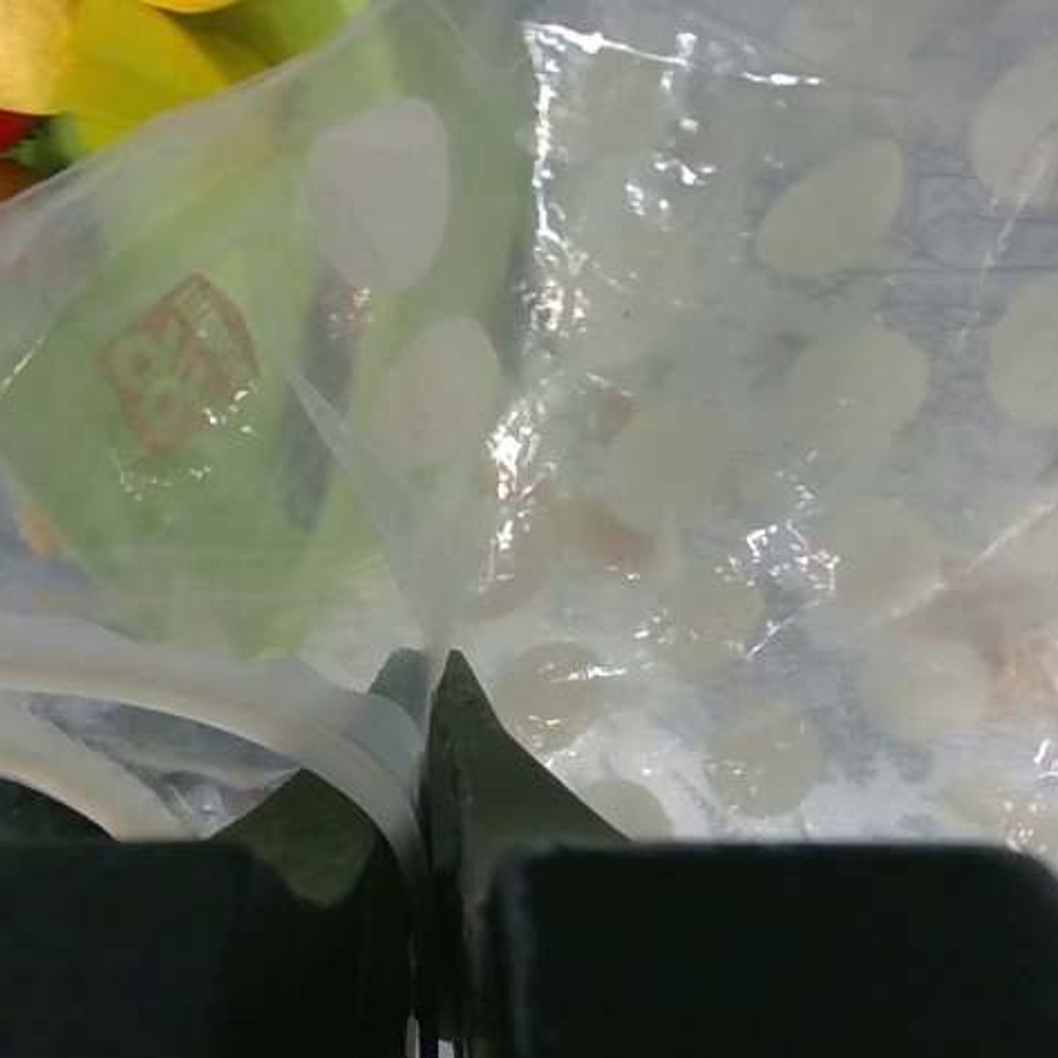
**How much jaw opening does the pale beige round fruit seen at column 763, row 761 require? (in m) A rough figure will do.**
About 0.03 m

